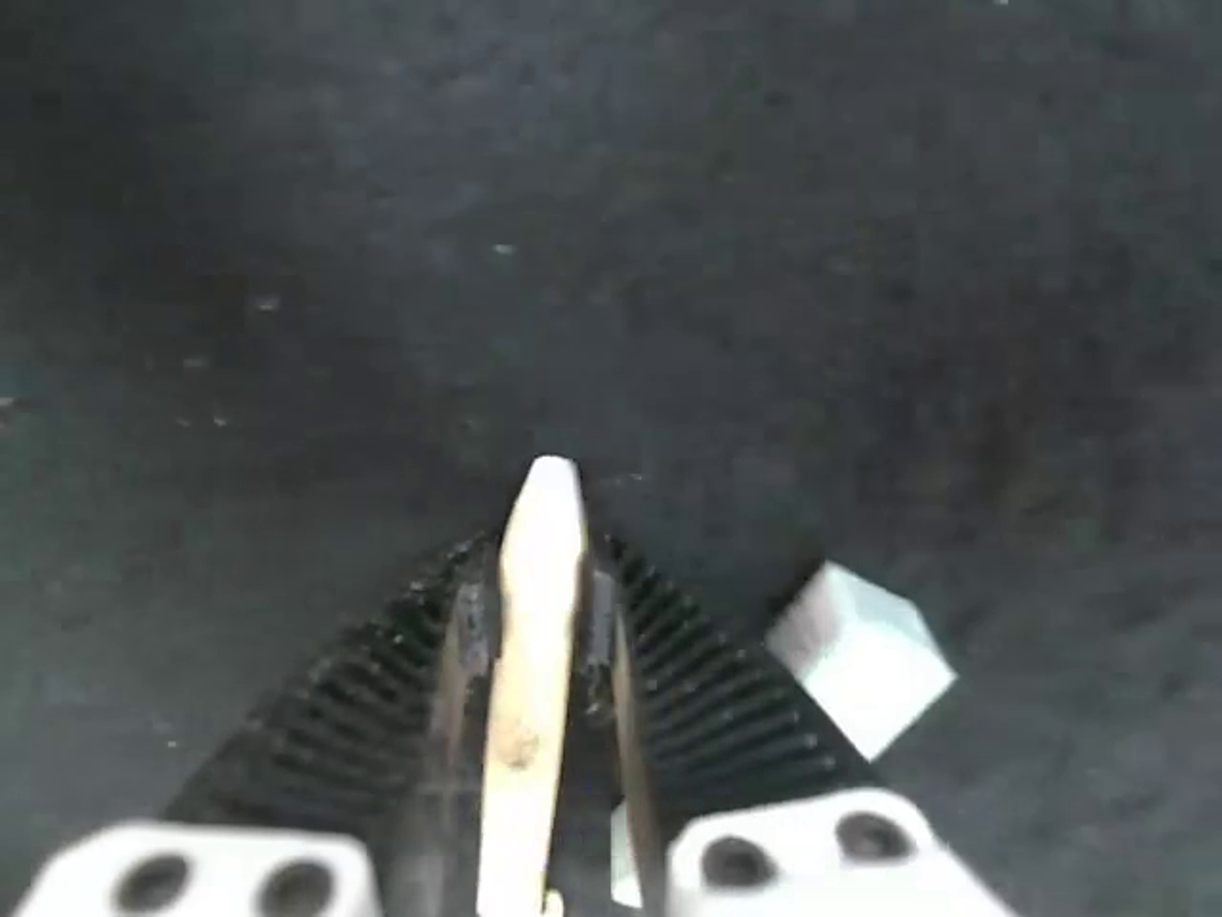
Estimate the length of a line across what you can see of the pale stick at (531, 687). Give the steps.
Actual size ≈ 1.1 cm
Edges: (490, 683), (568, 691)
Size in the image = √((568 - 490)² + (691 - 683)²) = 78 px
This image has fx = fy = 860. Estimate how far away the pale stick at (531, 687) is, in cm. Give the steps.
Depth = focal length · actual size / size in the image = 860 · 1.1 / 78 = 12.1 cm
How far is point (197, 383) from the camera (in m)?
0.113
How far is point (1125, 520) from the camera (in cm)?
11.9
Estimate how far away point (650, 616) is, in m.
0.111
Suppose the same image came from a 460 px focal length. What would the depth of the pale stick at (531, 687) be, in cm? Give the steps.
Depth = focal length · actual size / size in the image = 460 · 1.1 / 78 = 6.5 cm
